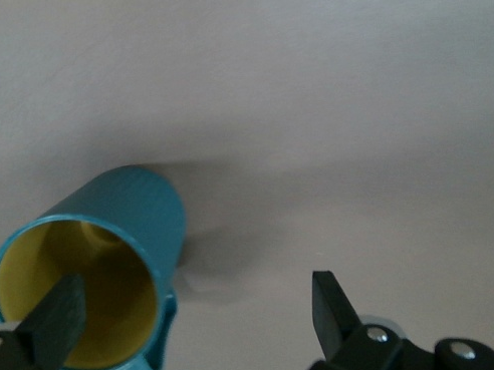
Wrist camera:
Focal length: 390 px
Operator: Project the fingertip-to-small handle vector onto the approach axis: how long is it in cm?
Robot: 3.0 centimeters
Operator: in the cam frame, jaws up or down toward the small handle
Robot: down
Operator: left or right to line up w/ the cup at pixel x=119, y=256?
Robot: left
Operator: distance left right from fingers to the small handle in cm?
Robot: 2.5 centimeters to the left
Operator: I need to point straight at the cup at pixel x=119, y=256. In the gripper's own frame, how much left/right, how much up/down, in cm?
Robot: 5.8 centimeters to the left, 3.0 centimeters down
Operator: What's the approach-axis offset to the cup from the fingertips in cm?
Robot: 9.2 centimeters
